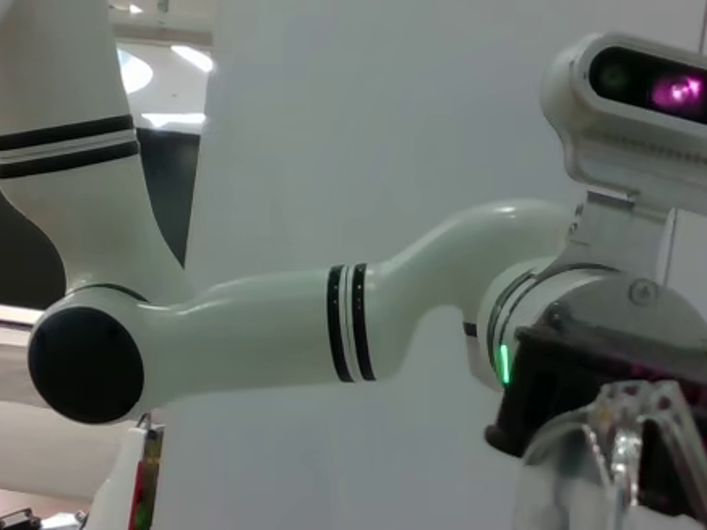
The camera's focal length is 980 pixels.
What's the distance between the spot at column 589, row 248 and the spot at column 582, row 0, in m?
0.443 meters
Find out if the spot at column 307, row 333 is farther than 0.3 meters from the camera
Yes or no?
yes
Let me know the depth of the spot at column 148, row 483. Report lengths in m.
2.126 meters
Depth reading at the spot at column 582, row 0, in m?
0.801 meters
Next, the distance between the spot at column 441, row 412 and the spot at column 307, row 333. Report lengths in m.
0.334 meters
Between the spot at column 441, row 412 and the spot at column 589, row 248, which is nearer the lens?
the spot at column 589, row 248
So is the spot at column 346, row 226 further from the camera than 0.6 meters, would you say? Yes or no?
yes
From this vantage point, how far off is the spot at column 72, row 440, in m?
3.701 meters
